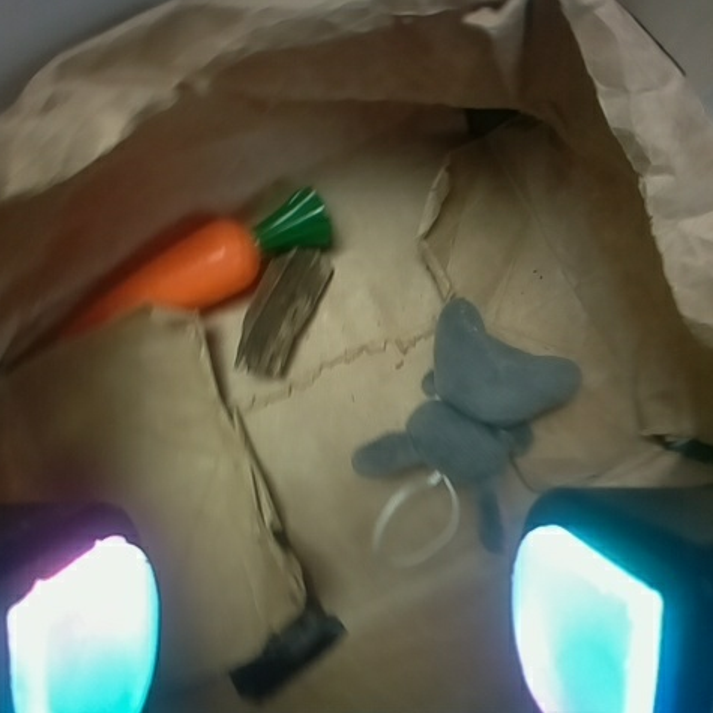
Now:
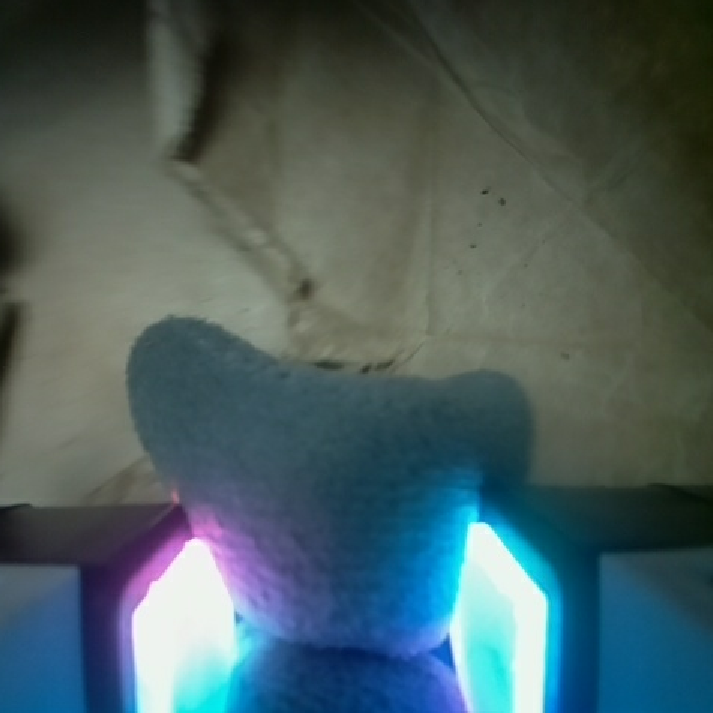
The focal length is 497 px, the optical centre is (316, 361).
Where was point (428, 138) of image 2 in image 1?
[518, 243]
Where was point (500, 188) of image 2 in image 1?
[542, 271]
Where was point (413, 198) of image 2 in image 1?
[504, 268]
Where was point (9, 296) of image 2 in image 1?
[331, 265]
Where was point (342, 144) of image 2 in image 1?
[481, 238]
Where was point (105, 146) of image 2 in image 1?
[382, 211]
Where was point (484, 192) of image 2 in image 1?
[534, 271]
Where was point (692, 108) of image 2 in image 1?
[629, 264]
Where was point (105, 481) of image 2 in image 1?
[356, 347]
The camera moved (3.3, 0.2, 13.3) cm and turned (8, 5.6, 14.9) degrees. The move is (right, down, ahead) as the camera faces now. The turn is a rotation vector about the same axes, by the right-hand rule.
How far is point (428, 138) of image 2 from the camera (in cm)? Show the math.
In image 1: (518, 243)
Lens distortion: small
Corrected for the turn = (518, 243) rotated by (-8, -5.6, -14.9) degrees = (433, 277)
Shift in y = 277 − 138 = 139 px
Pixels from centre = 277 − 361 = -84 px
Depth = (focal length × move down − pixels from centre × move ahead) / shift = (497 × 0.2 − (-84) × 13.3) / 139 = (99.4 − (-1117.2)) / 139 = 1216.6 / 139 = 8.8 cm
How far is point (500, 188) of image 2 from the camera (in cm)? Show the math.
In image 1: (542, 271)
Lens distortion: small
Corrected for the turn = (542, 271) rotated by (-8, -5.6, -14.9) degrees = (462, 297)
Shift in y = 297 − 188 = 109 px
Pixels from centre = 297 − 361 = -64 px
Depth = (focal length × move down − pixels from centre × move ahead) / shift = (497 × 0.2 − (-64) × 13.3) / 109 = (99.4 − (-851.2)) / 109 = 950.6 / 109 = 8.7 cm
